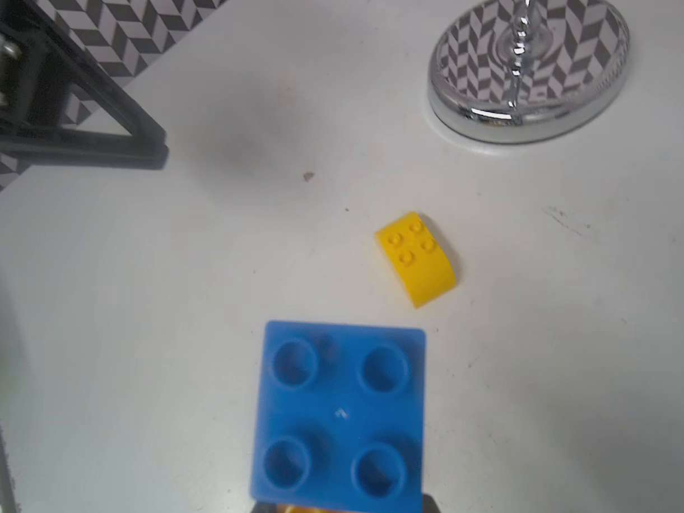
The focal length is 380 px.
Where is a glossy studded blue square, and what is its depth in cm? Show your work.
Pixel: (338, 432)
Endpoints: (257, 412), (422, 425)
Apparent size = √((422 - 257)² + (425 - 412)²) = 166 px
Physical size ≈ 3.0 cm
Depth = focal length × physical size / apparent size = 380 × 3.0 / 166 = 6.9 cm
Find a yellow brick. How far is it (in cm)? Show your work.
Pixel: (417, 257)
Endpoints: (396, 221), (438, 295)
Apparent size = √((438 - 396)² + (295 - 221)²) = 85 px
Physical size ≈ 5.2 cm
Depth = focal length × physical size / apparent size = 380 × 5.2 / 85 = 23.2 cm
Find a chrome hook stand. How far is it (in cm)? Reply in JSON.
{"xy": [529, 61], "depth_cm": 27.0}
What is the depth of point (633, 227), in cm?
22.3
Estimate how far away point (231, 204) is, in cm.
32.4
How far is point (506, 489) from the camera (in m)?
0.188
